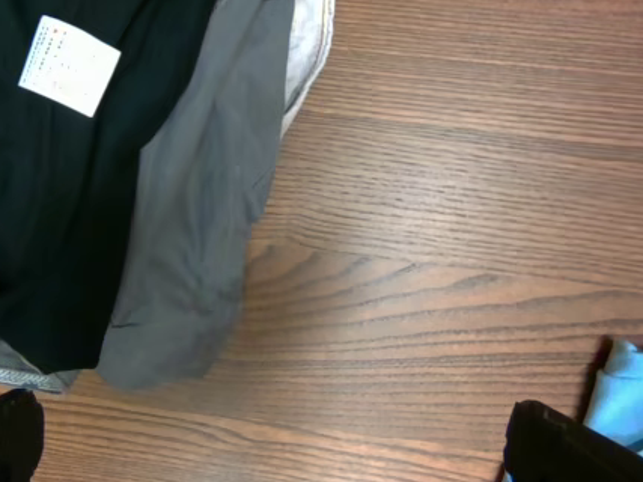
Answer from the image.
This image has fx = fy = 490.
How far are the fingers' ends from the grey garment near (210,154)? Report lengths in m.
=> 0.165
Approach-axis distance from fingertips to the small white sewn-in label, please. Report lengths in m.
=> 0.113
sideways move needed to align with the small white sewn-in label? Report lengths in m. Use signs: + is right.
=> -0.073
which way in the cam pic up or down so the jaws face the small white sewn-in label
=> up
